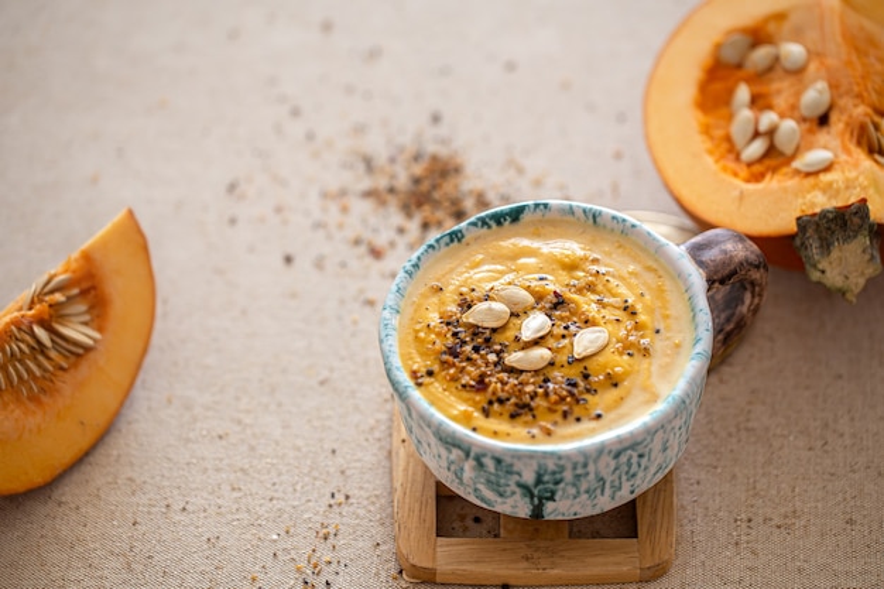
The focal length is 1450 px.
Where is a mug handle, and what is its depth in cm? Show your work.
Position in the image: (729, 284)
Opposite edges: (725, 229), (735, 346)
Apparent span = sqrt((735 - 725)^2 + (346 - 229)^2) = 117 px
Real span: about 4.4 cm
Depth = focal length * real span / apparent span = 1450 * 4.4 / 117 = 54.5 cm
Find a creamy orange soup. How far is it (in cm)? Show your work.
Position in the image: (544, 332)
Opposite edges: (400, 338), (691, 326)
Apparent span = sqrt((691 - 400)^2 + (338 - 326)^2) = 291 px
Real span: about 10.5 cm
Depth = focal length * real span / apparent span = 1450 * 10.5 / 291 = 52.3 cm
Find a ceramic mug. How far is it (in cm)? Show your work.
Position in the image: (617, 449)
Opposite edges: (434, 475), (764, 260)
Apparent span = sqrt((764 - 434)^2 + (475 - 260)^2) = 394 px
Real span: about 13.8 cm
Depth = focal length * real span / apparent span = 1450 * 13.8 / 394 = 50.8 cm
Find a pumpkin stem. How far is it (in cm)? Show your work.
Position in the image: (840, 247)
Opposite edges: (825, 208), (855, 301)
Apparent span = sqrt((855 - 825)^2 + (301 - 208)^2) = 98 px
Real span: about 3.9 cm
Depth = focal length * real span / apparent span = 1450 * 3.9 / 98 = 57.7 cm
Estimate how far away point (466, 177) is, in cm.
71.0
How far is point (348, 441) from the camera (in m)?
0.606
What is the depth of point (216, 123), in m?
0.746
